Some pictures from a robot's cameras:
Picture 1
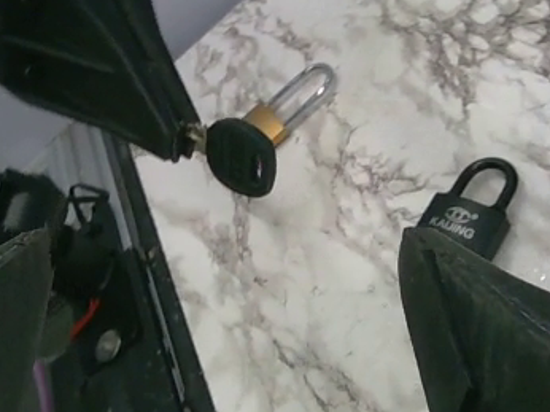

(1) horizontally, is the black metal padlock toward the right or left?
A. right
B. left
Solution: A
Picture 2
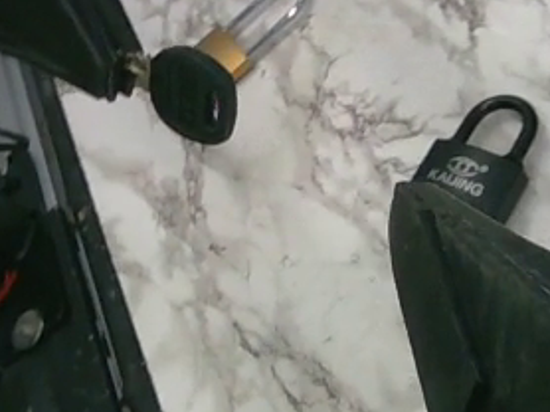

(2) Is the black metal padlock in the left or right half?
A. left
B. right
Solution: B
